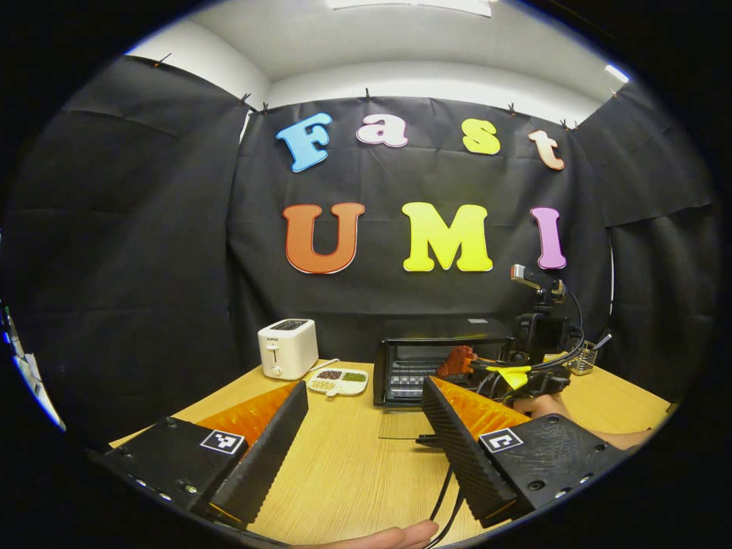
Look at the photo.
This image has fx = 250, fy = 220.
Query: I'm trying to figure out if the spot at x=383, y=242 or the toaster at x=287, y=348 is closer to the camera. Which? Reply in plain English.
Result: The toaster at x=287, y=348 is closer.
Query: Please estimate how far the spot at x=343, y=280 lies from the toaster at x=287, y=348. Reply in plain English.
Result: Estimated: 35.9 cm.
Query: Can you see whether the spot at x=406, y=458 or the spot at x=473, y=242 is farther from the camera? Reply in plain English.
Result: The spot at x=473, y=242 is further.
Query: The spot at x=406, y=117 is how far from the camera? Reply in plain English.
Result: Around 88.8 cm.
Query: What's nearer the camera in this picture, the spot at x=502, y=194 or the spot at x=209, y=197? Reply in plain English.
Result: The spot at x=209, y=197 is in front.
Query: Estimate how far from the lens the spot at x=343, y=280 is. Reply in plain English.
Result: Maybe 85.9 cm.
